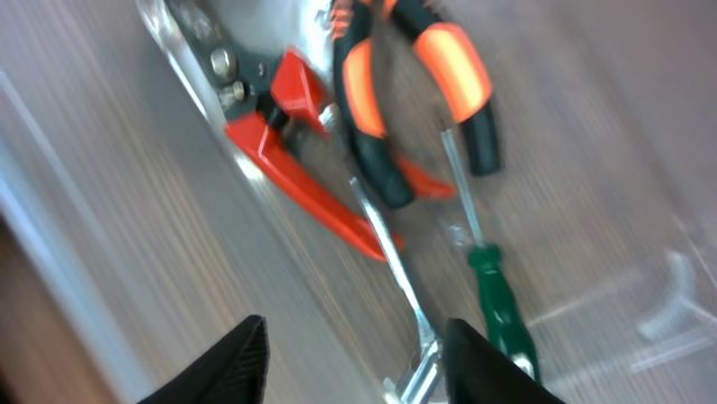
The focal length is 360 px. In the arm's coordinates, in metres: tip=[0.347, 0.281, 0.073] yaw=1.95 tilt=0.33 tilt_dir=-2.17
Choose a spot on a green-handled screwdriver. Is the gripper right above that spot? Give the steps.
Green-handled screwdriver: at (509, 336)
Where the gripper would land: (386, 254)
Gap right in the picture ≈ 0.053 m
Gap up in the picture ≈ -0.031 m
Picture right, in the arm's axes = (cos(yaw), sin(yaw)) = (cos(1.95), sin(1.95)) = (-0.370, 0.929)
Picture up, in the arm's axes = (-sin(yaw), cos(yaw)) = (-0.929, -0.370)
Move = gap right * picture right + gap up * picture up = 0.053 * (-0.370, 0.929) + (-0.031) * (-0.929, -0.370) = (0.009, 0.061) m
New position = tip + move = (0.347, 0.281) + (0.009, 0.061) = (0.356, 0.342) m
Distance to move = sqrt(0.009^2 + 0.061^2) = 0.062 m
Lined up (within 0.02 m)? 0.062 >= 0.02, so no
